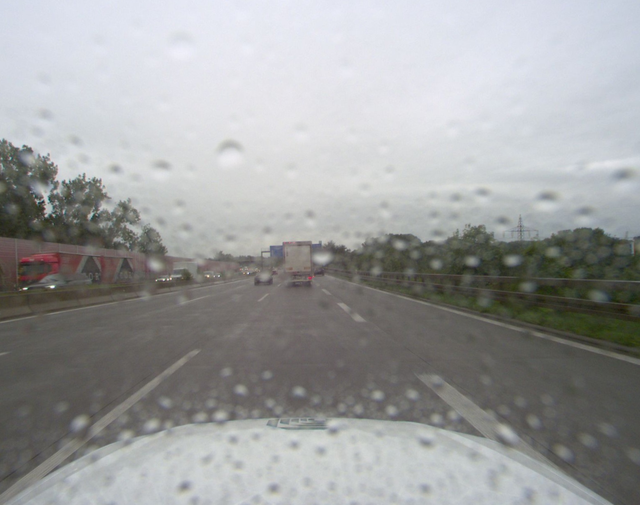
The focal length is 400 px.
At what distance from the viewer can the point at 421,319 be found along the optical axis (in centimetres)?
1187

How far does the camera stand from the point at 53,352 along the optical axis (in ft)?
24.5

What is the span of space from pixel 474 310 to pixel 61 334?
39.7ft

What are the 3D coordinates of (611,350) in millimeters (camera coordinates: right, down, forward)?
(5087, 1706, 7287)

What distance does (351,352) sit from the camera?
711cm

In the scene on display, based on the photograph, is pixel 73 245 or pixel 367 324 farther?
pixel 73 245

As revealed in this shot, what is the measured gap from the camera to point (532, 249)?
64.3 feet

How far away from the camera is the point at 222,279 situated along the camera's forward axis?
55469mm

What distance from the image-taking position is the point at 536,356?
6654 mm

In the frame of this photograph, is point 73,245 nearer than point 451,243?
No

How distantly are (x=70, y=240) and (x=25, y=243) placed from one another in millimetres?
16896

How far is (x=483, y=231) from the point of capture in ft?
84.8

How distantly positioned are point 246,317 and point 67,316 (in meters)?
6.89

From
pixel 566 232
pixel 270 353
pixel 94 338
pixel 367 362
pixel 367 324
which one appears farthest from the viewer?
pixel 566 232

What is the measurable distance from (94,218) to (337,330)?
78.6 meters

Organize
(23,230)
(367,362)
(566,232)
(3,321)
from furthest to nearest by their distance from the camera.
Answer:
(23,230)
(566,232)
(3,321)
(367,362)

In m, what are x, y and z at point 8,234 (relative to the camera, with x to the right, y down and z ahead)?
(-37.17, -2.09, 45.42)

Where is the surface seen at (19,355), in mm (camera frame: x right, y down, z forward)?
(-5678, 1914, 7106)

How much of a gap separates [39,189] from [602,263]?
276 feet

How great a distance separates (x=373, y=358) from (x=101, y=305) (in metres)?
17.2

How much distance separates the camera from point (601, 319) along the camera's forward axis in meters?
8.62

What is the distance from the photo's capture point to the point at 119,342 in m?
8.42

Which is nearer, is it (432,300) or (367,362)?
(367,362)
